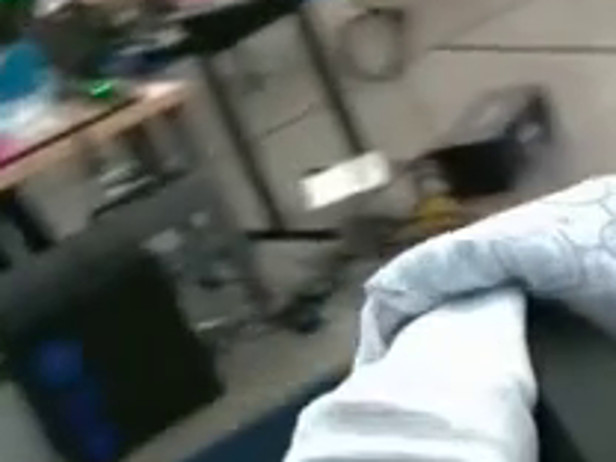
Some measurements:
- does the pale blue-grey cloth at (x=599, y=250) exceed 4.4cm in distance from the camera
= Yes
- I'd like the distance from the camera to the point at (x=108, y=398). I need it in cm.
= 276.0
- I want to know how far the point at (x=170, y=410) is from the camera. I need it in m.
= 2.836
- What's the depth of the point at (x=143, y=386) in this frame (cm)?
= 279.8
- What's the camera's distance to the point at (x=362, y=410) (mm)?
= 76
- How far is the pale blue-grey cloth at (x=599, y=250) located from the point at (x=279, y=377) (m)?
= 2.728
